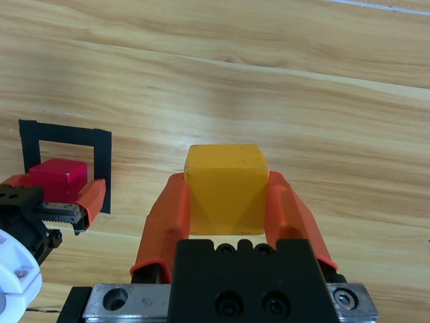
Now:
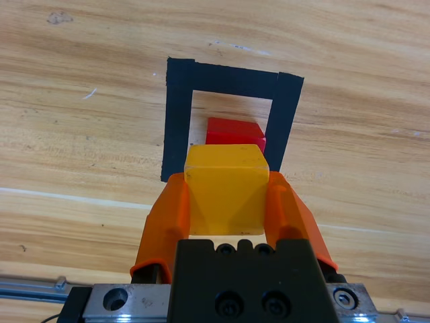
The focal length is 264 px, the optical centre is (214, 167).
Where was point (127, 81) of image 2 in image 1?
out of view
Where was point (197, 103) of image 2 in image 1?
[43, 149]
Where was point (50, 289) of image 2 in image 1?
out of view
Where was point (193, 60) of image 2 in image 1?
[35, 121]
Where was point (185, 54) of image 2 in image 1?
[30, 117]
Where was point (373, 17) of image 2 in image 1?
[146, 93]
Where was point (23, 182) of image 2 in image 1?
out of view
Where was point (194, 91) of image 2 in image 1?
[40, 141]
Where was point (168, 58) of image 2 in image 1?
[19, 120]
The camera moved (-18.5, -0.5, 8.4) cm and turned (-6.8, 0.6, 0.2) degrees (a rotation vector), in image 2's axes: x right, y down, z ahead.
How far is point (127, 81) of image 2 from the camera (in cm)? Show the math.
Same point in image 1: out of view, so can't triangulate
Estimated depth ~ 19.9 cm
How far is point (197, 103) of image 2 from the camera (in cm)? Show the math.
Same point in image 1: (43, 149)
Lens distortion: small
Corrected for the turn = (43, 149) rotated by (6.8, -0.6, -0.2) degrees = (36, 117)
Shift in x = 36 - 197 = -161 px
Pixels from centre = 36 - 214 = -178 px
Depth = (focal length * move right - pixels from centre * move ahead) / shift = (264 * (-18.5) - (-178) * 8.4) / (-161) = (-4884 - (-1495.2)) / (-161) = -3388.8 / (-161) = 21.0 cm
